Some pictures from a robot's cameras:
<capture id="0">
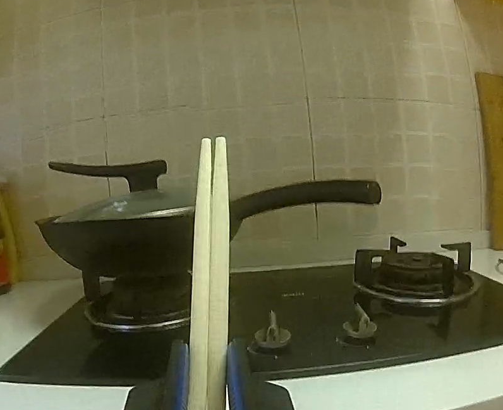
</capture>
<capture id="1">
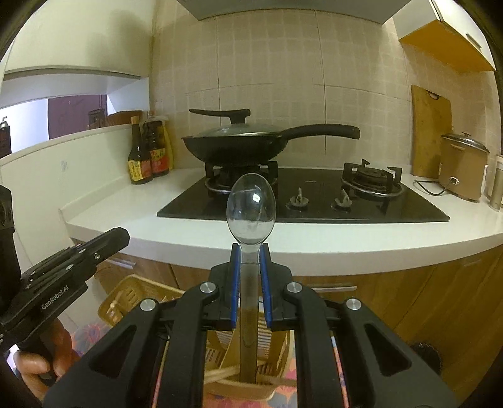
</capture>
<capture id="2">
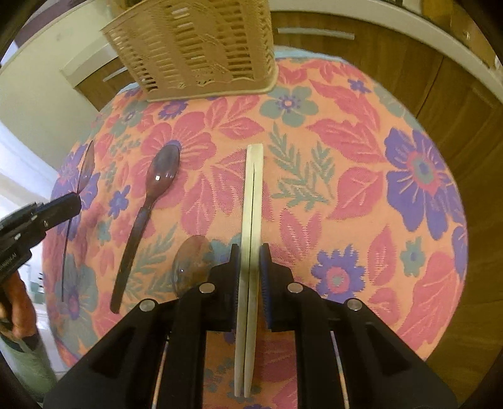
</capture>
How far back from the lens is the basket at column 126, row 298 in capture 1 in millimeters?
The camera is 170 mm from the basket at column 126, row 298 in capture 1.
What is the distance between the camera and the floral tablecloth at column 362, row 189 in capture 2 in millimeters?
It's roughly 134 mm from the lens.
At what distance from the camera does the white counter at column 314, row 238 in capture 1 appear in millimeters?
The camera is 302 mm from the white counter at column 314, row 238 in capture 1.
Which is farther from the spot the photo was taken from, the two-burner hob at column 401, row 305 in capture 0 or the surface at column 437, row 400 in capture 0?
Probably the two-burner hob at column 401, row 305 in capture 0.
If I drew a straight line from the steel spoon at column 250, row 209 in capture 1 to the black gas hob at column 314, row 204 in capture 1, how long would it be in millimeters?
Looks like 317 mm.
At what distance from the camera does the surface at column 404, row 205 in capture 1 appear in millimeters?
That's 378 mm.
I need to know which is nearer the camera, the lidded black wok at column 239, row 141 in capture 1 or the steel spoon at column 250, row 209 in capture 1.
Going with the steel spoon.
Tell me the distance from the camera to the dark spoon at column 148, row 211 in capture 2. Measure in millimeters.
Its depth is about 155 mm.
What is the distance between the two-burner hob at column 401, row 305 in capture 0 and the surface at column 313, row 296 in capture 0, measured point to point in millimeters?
Roughly 139 mm.
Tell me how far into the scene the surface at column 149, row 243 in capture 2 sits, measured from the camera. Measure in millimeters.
Depth: 147 mm.
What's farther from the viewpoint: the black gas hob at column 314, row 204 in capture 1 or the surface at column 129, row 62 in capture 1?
That's the surface at column 129, row 62 in capture 1.
